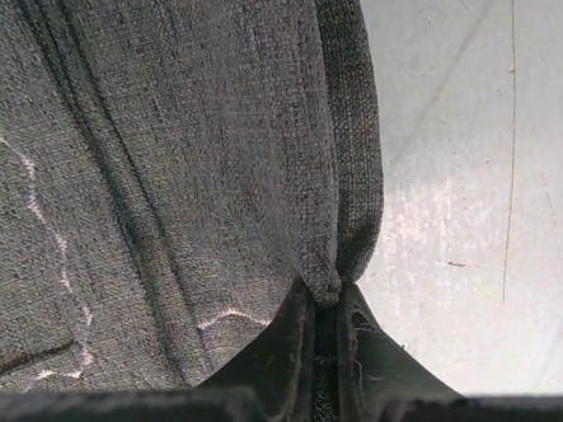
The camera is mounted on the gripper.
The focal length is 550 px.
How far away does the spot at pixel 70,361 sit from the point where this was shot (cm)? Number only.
18.9

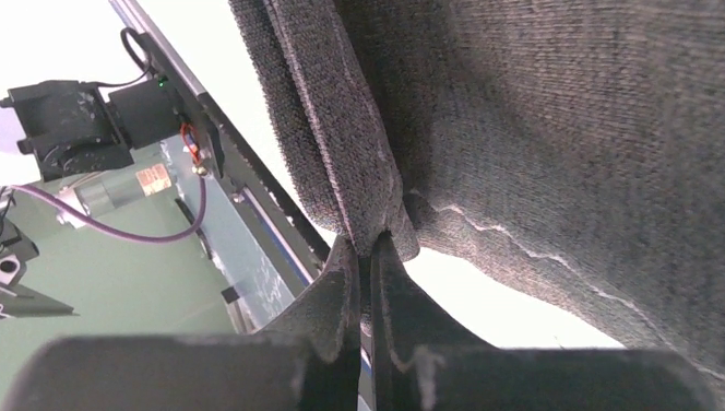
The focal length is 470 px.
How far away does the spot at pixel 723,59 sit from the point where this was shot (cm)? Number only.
7.0

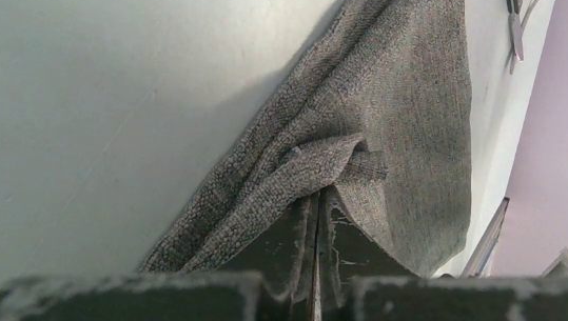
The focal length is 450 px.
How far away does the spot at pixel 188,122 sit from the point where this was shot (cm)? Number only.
10.6

